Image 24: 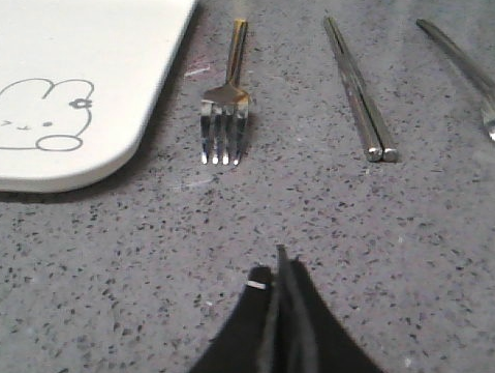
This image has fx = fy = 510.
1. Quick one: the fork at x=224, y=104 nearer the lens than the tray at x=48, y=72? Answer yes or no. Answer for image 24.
yes
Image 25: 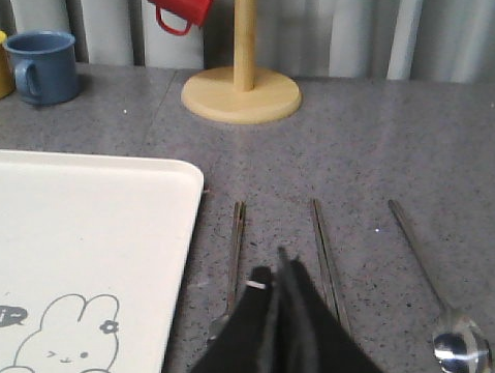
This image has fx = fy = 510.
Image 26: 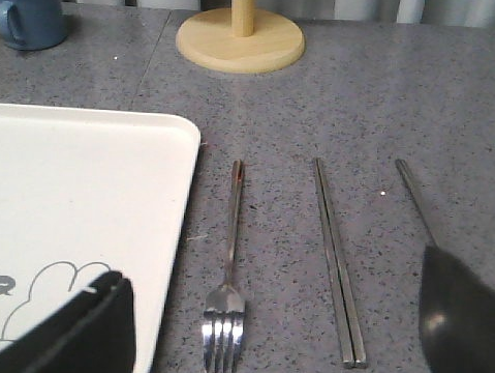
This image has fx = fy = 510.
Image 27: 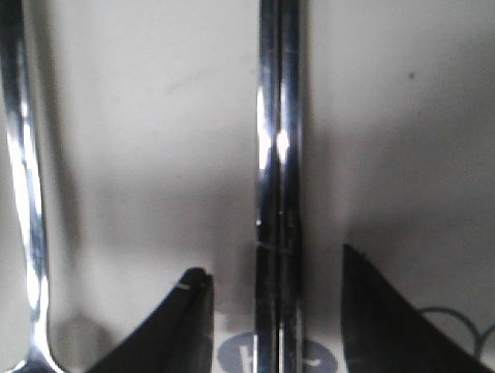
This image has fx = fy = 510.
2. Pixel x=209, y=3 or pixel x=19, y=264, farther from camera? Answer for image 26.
pixel x=209, y=3
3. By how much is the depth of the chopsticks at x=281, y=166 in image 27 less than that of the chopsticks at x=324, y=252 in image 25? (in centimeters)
28 cm
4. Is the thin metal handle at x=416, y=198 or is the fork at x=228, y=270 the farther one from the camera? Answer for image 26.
the thin metal handle
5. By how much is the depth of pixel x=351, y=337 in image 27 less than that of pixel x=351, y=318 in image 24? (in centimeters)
6 cm
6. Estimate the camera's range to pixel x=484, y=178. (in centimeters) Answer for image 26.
42 cm
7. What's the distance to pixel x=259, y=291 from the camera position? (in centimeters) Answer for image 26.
33 cm
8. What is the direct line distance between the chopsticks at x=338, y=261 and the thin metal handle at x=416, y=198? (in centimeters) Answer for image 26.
10 cm
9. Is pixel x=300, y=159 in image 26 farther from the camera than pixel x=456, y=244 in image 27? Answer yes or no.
yes
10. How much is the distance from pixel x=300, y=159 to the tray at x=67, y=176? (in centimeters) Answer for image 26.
19 cm
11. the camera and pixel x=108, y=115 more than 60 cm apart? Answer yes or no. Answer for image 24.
no
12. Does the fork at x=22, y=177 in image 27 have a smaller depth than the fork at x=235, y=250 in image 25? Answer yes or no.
yes
